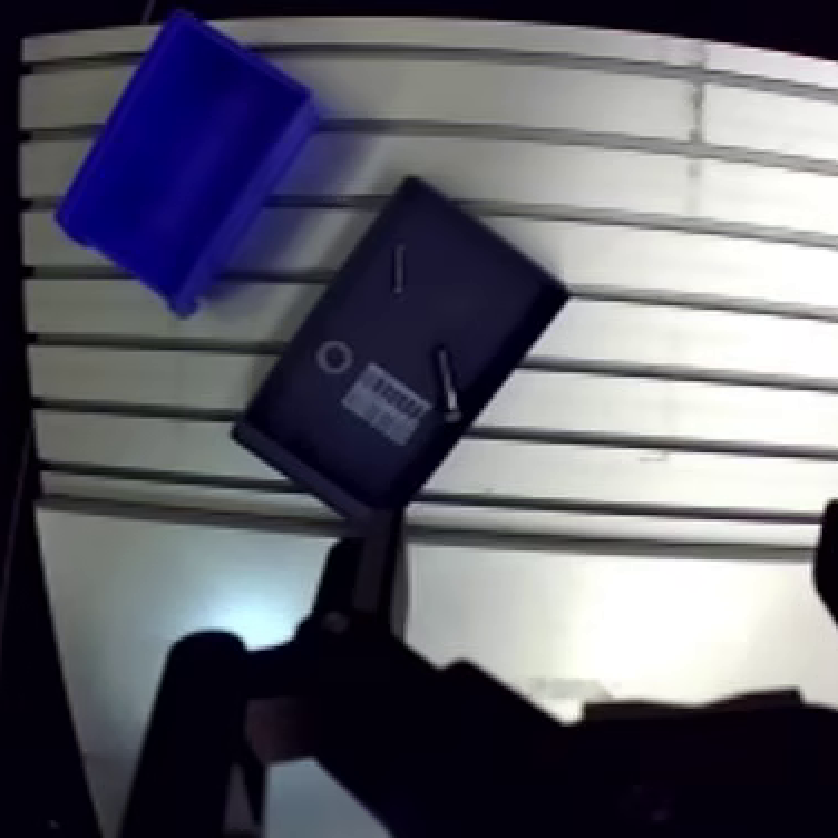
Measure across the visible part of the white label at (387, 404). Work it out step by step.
Physical size ≈ 5.1 cm
Opposite edges: (354, 381), (416, 425)
Size in the image = √((416 − 354)² + (425 − 381)²) = 76 px
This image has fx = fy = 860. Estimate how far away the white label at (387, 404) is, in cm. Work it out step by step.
Distance = focal length × physical size / size in the image = 860 × 5.1 / 76 = 57.7 cm
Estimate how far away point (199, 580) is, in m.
0.611
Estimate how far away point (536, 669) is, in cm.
62.7
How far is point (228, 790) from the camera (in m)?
0.091
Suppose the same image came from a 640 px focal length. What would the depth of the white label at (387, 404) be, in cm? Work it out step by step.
Distance = focal length × physical size / size in the image = 640 × 5.1 / 76 = 42.9 cm
